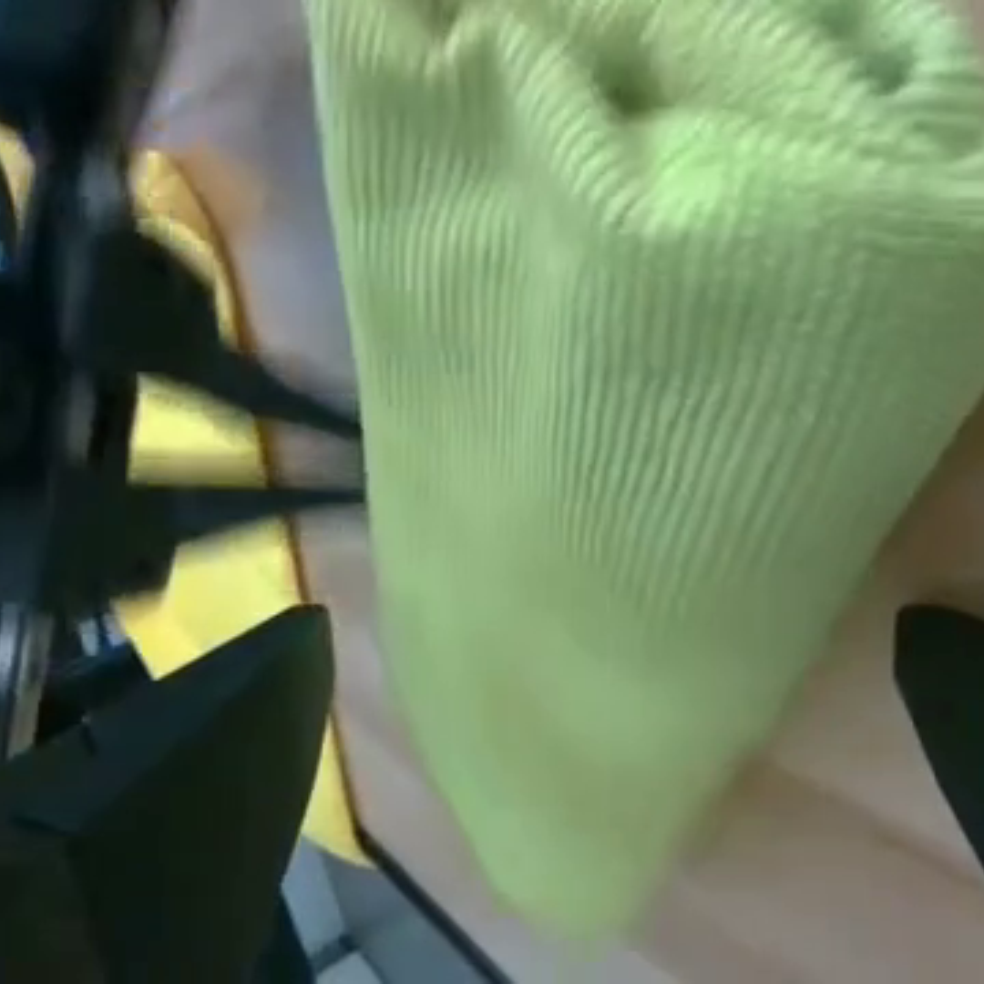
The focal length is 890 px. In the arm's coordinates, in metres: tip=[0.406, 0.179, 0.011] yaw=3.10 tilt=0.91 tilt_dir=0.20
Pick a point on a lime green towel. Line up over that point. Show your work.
Lime green towel: pixel (712, 209)
Going straight down, the gripper lands at: (757, 575)
Error right in the picture: about 0.006 m (measured parallel to the ground, though from here the point appears left of the landing spot)
Error up in the picture: about 0.053 m
Picture right, in the arm's axes = (cos(yaw), sin(yaw)) = (cos(3.10), sin(3.10)) = (-0.999, 0.042)
Picture up, in the arm's axes = (-sin(yaw), cos(yaw)) = (-0.042, -0.999)
Move = error right * picture right + error up * picture up = 0.006 * (-0.999, 0.042) + 0.053 * (-0.042, -0.999) = (-0.008, -0.053) m
New position = tip + move = (0.406, 0.179) + (-0.008, -0.053) = (0.398, 0.126) m
Distance to move = sqrt((-0.008)^2 + (-0.053)^2) = 0.054 m
Lined up to begin with (within 0.02 m)? 0.054 >= 0.02, so no
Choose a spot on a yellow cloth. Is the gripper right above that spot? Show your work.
Yellow cloth: pixel (230, 589)
Going straight down, the gripper lands at: (757, 575)
Error right in the picture: about -0.198 m
Error up in the picture: about -0.114 m
Picture right, in the arm's axes = (cos(yaw), sin(yaw)) = (cos(3.10), sin(3.10)) = (-0.999, 0.042)
Picture up, in the arm's axes = (-sin(yaw), cos(yaw)) = (-0.042, -0.999)
Move = error right * picture right + error up * picture up = -0.198 * (-0.999, 0.042) + (-0.114) * (-0.042, -0.999) = (0.203, 0.106) m
New position = tip + move = (0.406, 0.179) + (0.203, 0.106) = (0.609, 0.285) m
Distance to move = sqrt(0.203^2 + 0.106^2) = 0.229 m
Lined up (within 0.02 m)? 0.229 >= 0.02, so no
